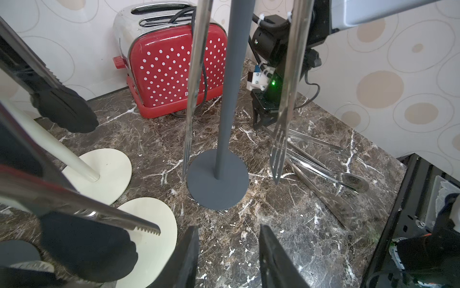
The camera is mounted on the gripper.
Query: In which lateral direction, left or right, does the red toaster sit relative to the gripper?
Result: left
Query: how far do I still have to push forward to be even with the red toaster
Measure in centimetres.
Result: 30.8 cm
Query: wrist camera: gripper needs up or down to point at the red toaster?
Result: up
